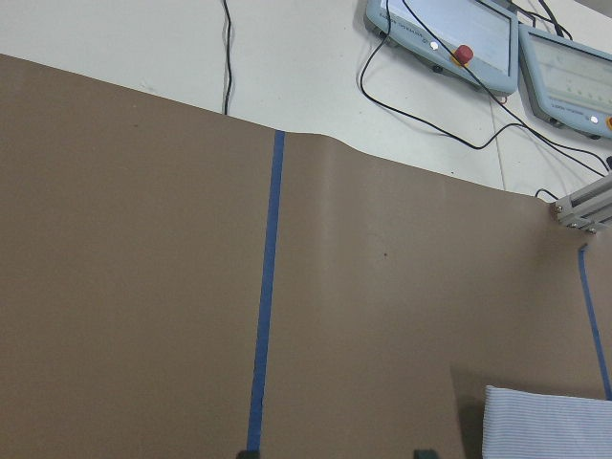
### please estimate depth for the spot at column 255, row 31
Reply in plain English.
The spot at column 255, row 31 has a depth from the camera of 642 millimeters.

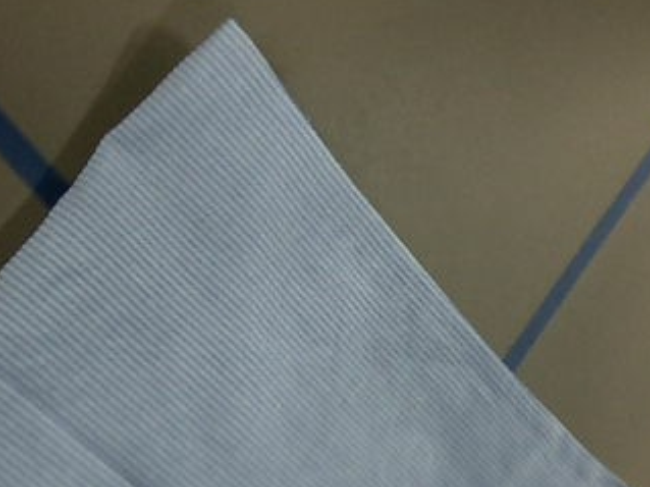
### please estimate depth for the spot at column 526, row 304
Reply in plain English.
The spot at column 526, row 304 has a depth from the camera of 432 millimeters.

